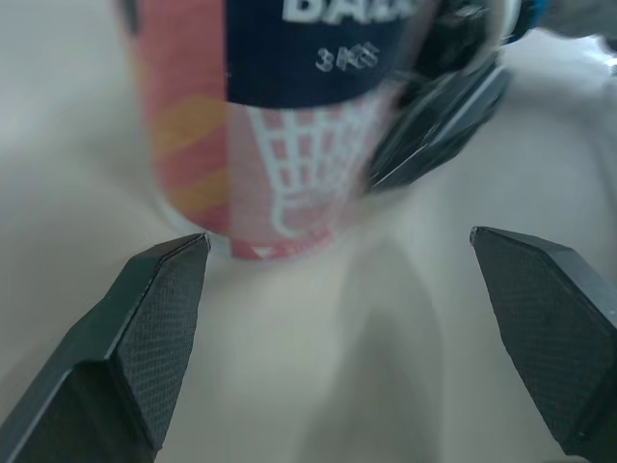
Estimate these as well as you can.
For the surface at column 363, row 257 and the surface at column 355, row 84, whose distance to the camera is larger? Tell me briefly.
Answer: Farther: the surface at column 363, row 257
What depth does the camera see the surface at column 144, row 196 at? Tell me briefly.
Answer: Approximately 0.131 meters.
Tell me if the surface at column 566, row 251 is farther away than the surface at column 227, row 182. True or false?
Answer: False
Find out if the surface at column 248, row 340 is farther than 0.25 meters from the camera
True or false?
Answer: False
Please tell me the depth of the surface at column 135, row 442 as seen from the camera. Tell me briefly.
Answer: 0.062 meters or so.
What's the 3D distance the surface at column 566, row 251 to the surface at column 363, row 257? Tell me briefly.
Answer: Estimated: 0.066 meters.
